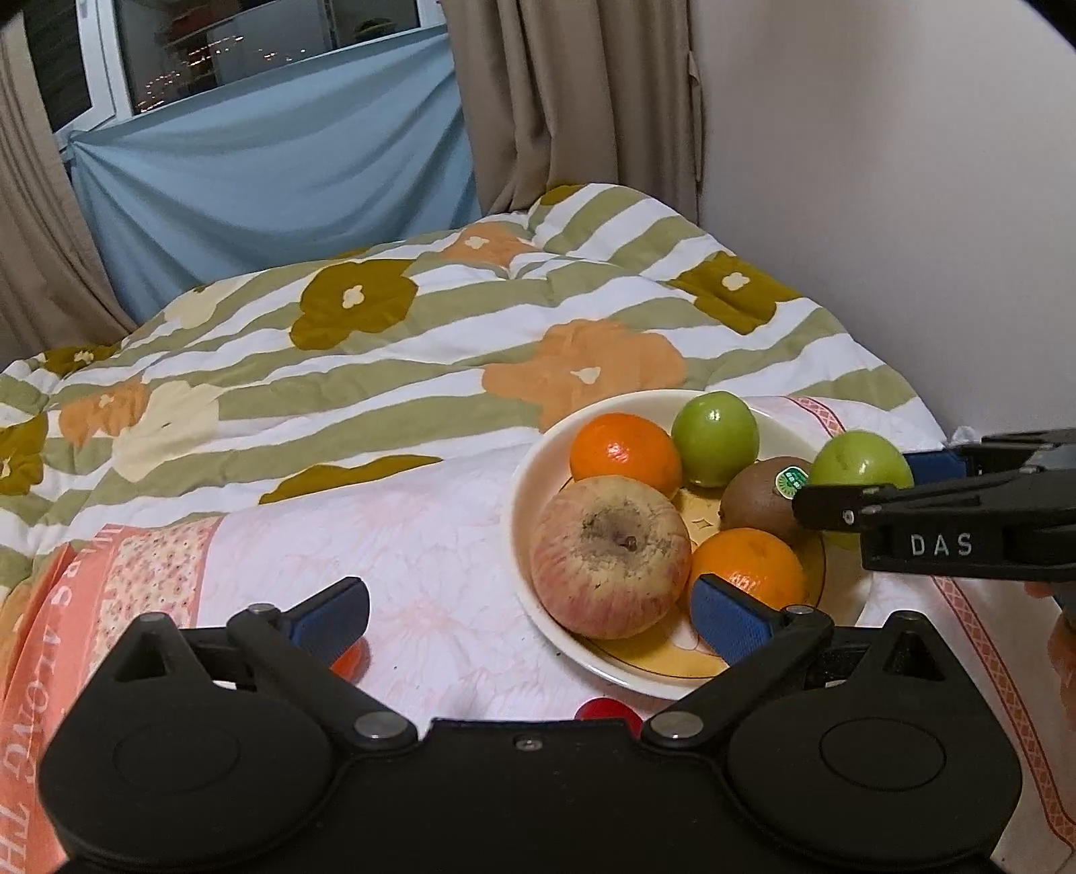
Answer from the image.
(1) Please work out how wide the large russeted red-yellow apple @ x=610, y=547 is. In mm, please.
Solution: Looks like 68 millimeters.
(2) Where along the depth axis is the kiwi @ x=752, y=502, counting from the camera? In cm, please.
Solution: Close to 24.1 centimeters.
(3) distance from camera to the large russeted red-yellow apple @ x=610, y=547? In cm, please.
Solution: Around 19.8 centimeters.
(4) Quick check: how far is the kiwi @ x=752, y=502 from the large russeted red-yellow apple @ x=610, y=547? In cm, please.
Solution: Somewhere around 9.4 centimeters.
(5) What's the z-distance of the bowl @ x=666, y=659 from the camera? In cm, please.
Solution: It's roughly 21.9 centimeters from the lens.
